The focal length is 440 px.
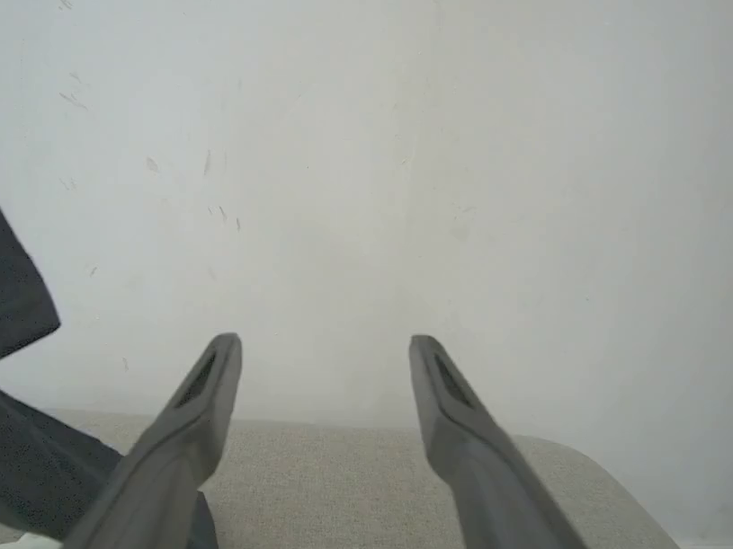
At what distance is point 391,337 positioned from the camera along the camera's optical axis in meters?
0.58

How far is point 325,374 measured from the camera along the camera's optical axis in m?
0.59

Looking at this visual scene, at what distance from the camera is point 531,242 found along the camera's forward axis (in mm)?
548

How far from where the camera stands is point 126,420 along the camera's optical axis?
1.474ft

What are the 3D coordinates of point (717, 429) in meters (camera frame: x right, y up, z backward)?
(0.486, -0.216, -0.638)

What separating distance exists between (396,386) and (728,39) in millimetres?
534

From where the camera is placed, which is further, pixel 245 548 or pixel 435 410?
pixel 245 548

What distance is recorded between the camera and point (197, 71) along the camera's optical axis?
0.46m

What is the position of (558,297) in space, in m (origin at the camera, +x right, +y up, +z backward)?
(0.237, -0.030, -0.575)

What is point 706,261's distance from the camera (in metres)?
0.56

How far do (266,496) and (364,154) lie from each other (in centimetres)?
36.0

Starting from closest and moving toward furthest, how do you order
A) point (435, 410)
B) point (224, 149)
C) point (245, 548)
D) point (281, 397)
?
point (435, 410) < point (245, 548) < point (224, 149) < point (281, 397)

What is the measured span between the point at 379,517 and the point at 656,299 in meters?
0.45

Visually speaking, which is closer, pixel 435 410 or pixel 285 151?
pixel 435 410

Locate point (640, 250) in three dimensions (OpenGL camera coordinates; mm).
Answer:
(324, 29, -556)

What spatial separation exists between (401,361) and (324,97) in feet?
1.11

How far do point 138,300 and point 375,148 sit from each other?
1.134 ft

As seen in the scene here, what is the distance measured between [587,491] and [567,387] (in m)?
0.20

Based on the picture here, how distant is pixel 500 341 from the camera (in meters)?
0.59

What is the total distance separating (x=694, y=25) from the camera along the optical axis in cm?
47.9

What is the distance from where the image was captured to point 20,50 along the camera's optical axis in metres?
0.44

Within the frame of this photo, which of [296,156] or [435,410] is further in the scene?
[296,156]

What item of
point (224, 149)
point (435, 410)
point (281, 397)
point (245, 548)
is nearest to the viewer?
point (435, 410)
